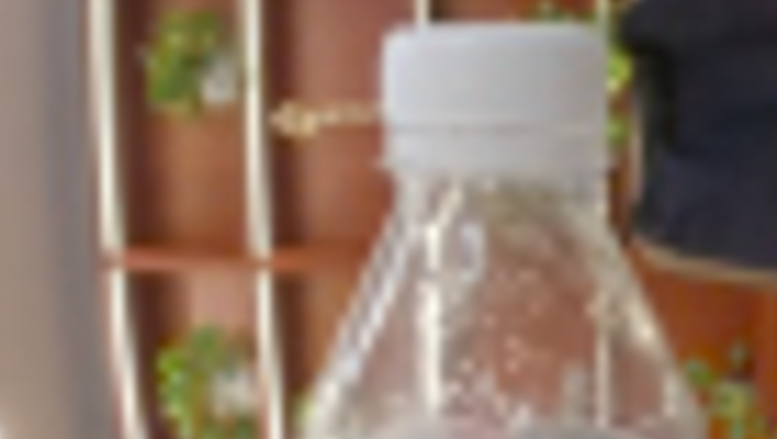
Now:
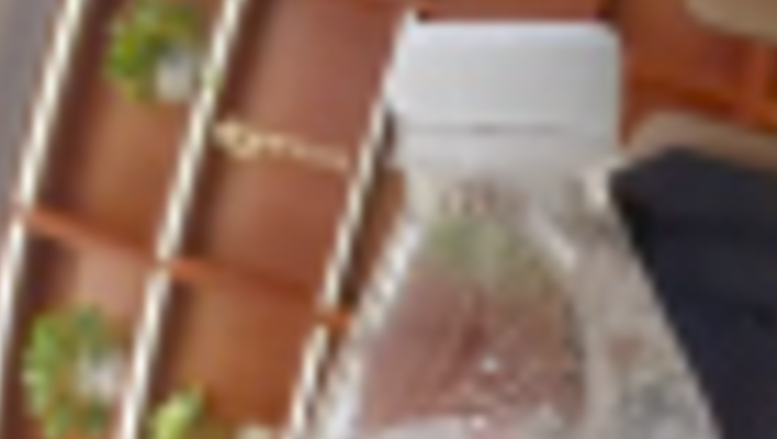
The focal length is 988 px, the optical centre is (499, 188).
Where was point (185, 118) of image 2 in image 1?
[241, 119]
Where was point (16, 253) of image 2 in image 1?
[121, 298]
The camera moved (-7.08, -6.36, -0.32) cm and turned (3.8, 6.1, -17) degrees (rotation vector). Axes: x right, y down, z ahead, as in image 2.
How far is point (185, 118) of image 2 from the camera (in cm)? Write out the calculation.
Match in image 1: (241, 119)
Lens distortion: too large to triangulate
Estimated depth: about 249.5 cm
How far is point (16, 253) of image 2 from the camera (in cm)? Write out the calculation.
Match in image 1: (121, 298)
Lens distortion: too large to triangulate
Estimated depth: about 238.7 cm
